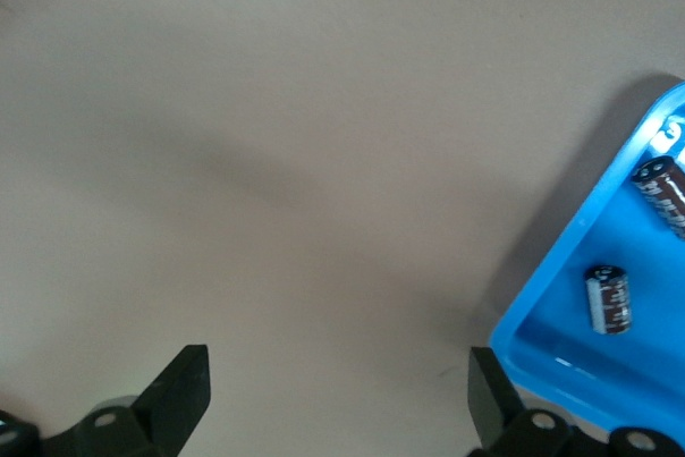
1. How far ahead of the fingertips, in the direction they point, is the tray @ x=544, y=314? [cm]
Approximately 20.1 cm
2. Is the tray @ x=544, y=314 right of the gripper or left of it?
Right
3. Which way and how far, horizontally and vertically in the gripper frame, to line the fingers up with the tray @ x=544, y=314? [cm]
16.0 cm right, 4.8 cm down
